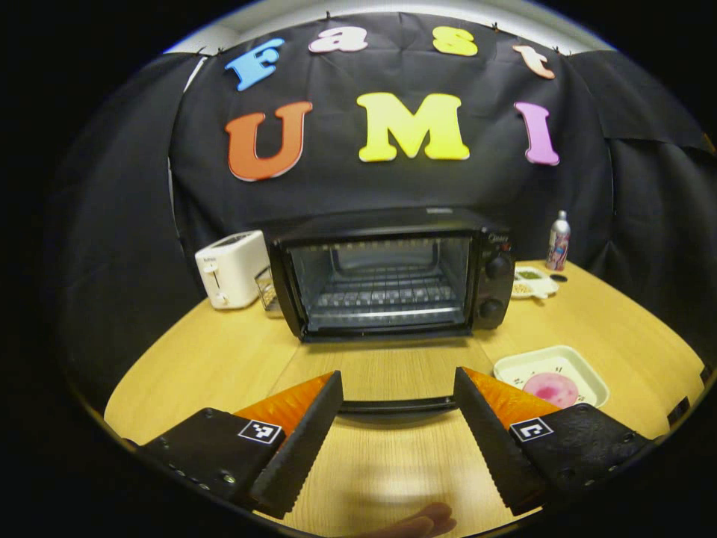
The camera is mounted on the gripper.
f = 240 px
> Could you estimate how far the wooden table at 595,321 is from the camera? Tell me briefly.
About 24.7 cm from the camera.
> How much distance separates the camera from the small bottle at 559,240? Tell me briefly.
The camera is 43.2 cm from the small bottle at 559,240.
> For the white toaster at 230,267 and point 315,403, how much farther from the camera is the first? Tell me briefly.
34.0 cm.
